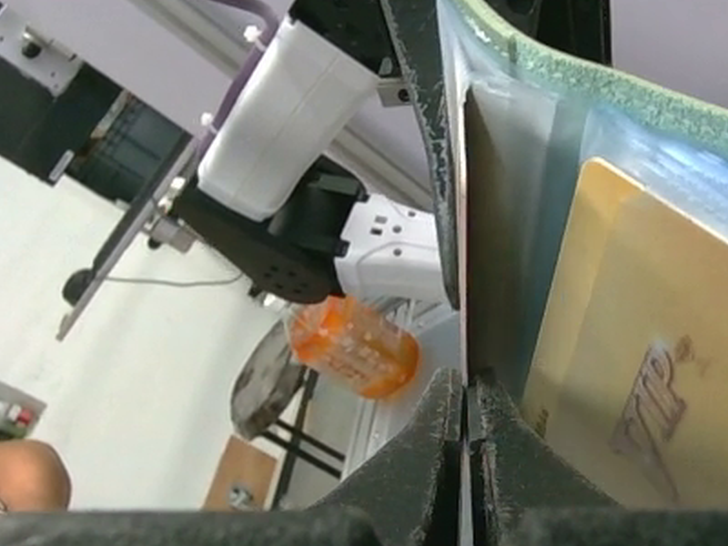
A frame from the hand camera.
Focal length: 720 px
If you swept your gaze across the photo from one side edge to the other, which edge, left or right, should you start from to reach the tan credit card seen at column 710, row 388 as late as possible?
Left
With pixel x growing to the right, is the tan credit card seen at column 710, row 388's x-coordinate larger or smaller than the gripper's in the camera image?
Larger
